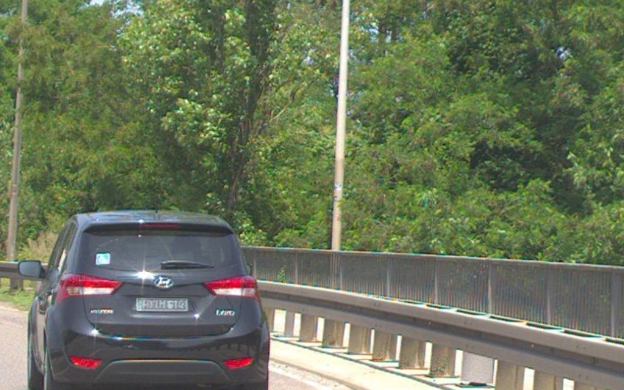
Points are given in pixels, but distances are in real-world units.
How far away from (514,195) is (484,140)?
1.02 m

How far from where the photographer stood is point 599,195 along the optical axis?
44608mm

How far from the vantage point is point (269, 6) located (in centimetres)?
5029

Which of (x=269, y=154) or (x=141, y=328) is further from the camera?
(x=269, y=154)

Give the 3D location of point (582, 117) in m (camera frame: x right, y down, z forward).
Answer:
(4.38, -1.25, 43.97)

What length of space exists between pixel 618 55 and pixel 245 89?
9.89 metres

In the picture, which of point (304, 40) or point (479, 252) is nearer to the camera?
point (479, 252)

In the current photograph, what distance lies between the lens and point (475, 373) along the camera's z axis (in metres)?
24.2

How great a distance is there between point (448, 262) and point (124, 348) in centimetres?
1658

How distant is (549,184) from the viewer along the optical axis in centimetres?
4242

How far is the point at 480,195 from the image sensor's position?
42.6 meters

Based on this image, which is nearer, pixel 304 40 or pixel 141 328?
pixel 141 328

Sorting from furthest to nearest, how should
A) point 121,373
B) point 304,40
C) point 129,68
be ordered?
point 129,68 → point 304,40 → point 121,373

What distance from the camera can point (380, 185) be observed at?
4883 centimetres

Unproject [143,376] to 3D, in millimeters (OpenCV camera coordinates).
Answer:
(-1253, 1347, 20306)

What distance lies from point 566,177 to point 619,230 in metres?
2.27

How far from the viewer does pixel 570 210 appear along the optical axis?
42392 mm

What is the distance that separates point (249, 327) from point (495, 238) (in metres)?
21.1

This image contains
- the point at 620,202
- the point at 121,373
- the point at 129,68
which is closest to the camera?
the point at 121,373

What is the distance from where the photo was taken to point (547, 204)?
141ft

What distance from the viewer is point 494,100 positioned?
43386 mm

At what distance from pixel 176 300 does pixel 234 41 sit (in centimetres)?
3060

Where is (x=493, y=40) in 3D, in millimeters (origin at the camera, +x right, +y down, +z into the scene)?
(3228, -2726, 48299)
